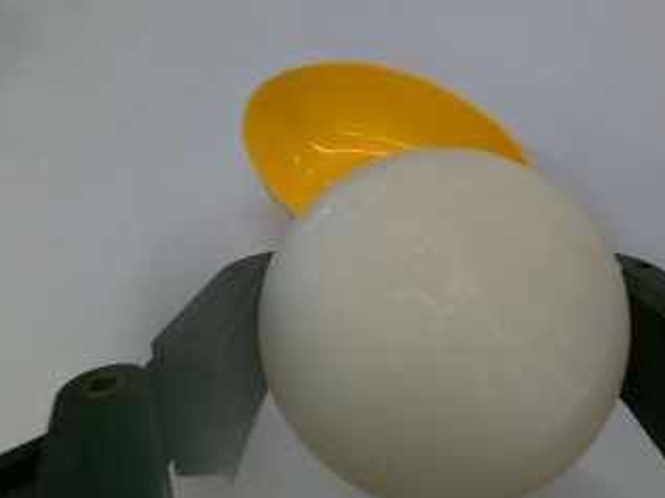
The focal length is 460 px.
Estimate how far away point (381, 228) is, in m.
0.074
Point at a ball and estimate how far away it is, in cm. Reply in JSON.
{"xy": [444, 334], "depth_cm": 6.8}
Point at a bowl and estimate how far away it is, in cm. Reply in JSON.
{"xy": [355, 127], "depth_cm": 20.0}
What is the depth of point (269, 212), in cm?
23.0
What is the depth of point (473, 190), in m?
0.077
